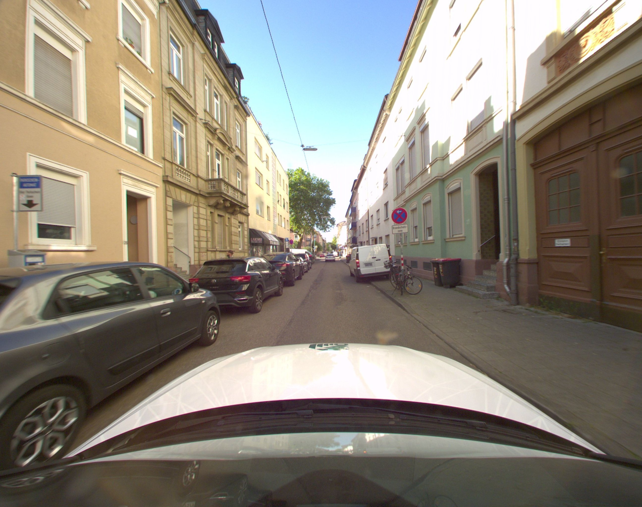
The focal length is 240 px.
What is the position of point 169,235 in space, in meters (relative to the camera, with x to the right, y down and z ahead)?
(-6.50, -0.69, 9.98)

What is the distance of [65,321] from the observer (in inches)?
79.4

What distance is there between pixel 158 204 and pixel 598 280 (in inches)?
509

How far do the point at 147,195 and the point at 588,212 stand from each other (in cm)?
1256

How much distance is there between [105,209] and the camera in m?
7.23

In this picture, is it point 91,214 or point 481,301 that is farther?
point 91,214

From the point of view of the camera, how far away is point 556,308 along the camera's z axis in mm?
5165

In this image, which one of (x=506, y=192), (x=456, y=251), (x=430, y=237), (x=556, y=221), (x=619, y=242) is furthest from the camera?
(x=430, y=237)

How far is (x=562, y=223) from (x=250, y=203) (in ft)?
61.9

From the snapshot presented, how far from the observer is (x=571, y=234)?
4925 mm

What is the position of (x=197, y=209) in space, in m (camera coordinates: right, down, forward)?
(-6.47, -2.15, 12.17)

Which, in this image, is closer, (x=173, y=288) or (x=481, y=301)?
(x=173, y=288)

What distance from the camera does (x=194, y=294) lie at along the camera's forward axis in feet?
12.5

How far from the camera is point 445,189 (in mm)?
9950

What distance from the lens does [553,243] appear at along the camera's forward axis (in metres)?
5.30

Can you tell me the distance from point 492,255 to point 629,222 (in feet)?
13.4

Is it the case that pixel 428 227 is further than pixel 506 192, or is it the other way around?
pixel 428 227

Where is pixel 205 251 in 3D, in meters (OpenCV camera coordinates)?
(-6.27, -0.05, 12.55)

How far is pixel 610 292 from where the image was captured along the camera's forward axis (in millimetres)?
4275

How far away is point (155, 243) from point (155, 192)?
195cm

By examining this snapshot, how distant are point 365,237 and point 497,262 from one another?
26737 mm

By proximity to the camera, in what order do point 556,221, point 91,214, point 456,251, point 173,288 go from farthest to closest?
point 456,251
point 91,214
point 556,221
point 173,288

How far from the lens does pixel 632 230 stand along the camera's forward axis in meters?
3.94
